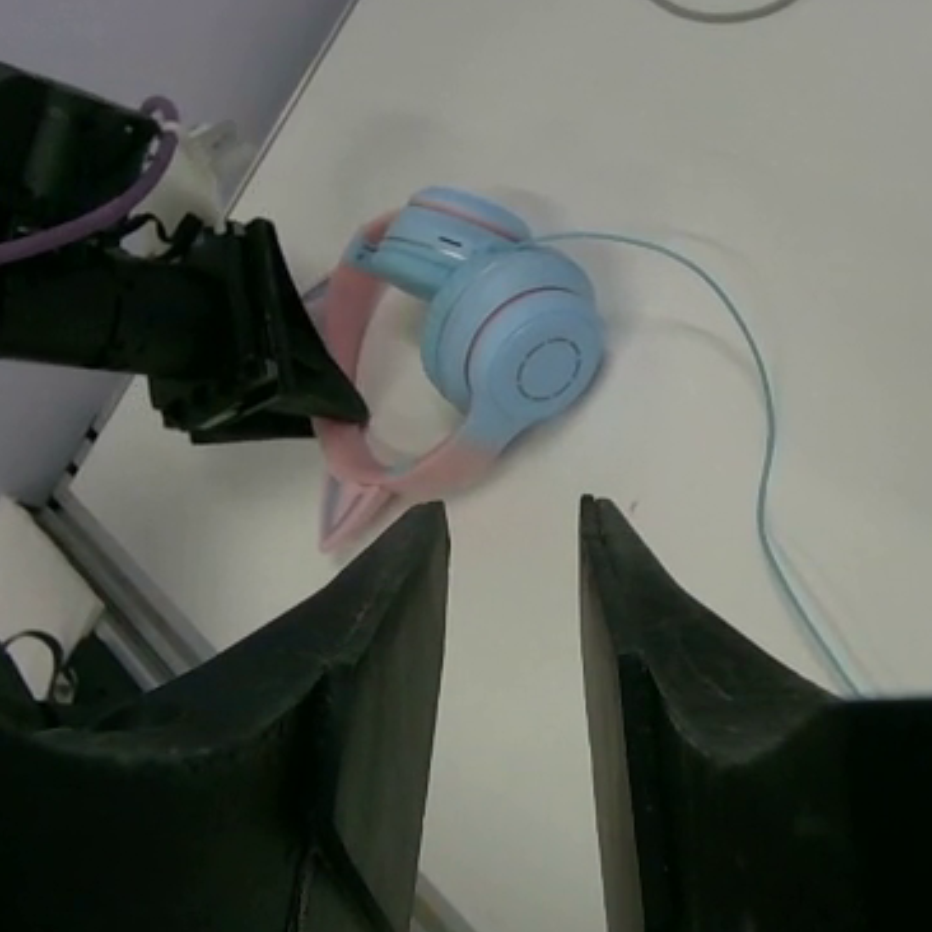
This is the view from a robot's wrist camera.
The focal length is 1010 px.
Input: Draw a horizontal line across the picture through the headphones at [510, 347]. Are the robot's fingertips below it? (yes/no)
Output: yes
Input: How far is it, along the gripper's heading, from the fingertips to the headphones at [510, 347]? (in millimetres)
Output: 219mm
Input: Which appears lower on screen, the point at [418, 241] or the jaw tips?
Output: the jaw tips
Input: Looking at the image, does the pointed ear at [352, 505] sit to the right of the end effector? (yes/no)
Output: no
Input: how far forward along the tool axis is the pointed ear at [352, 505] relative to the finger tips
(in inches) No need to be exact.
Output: 8in
